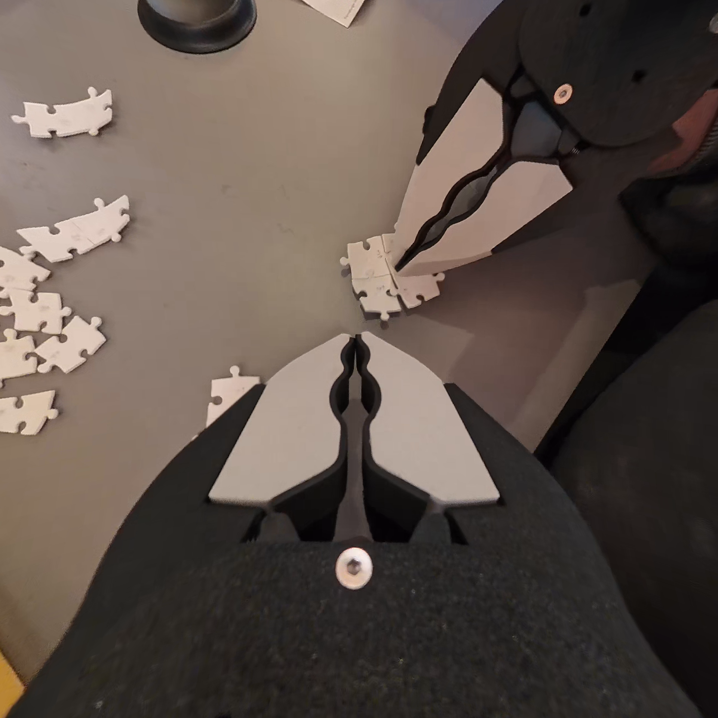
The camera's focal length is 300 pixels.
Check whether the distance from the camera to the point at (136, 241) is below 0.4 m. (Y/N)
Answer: Y
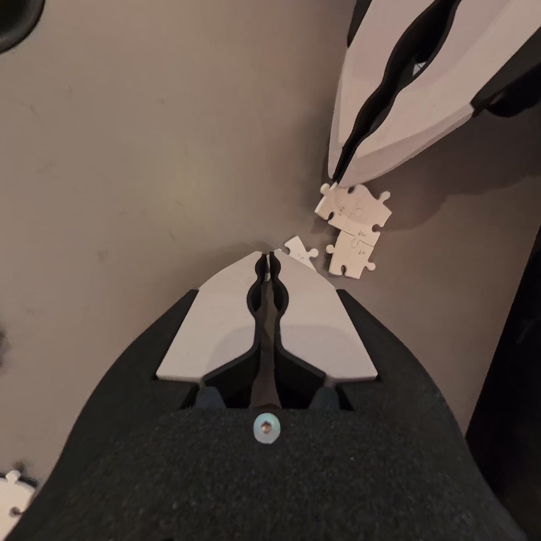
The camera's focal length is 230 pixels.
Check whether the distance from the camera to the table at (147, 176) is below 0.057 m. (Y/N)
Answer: N
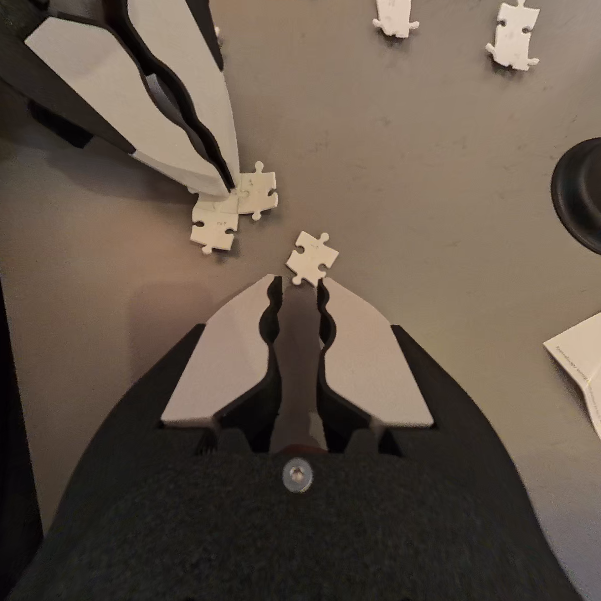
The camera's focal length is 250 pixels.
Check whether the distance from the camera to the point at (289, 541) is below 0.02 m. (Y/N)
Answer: N
